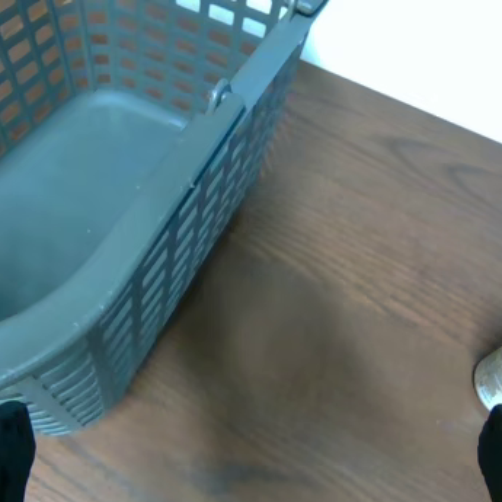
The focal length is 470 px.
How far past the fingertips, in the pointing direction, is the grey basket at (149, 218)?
Approximately 8.7 cm.
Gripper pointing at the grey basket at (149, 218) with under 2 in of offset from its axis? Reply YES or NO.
YES
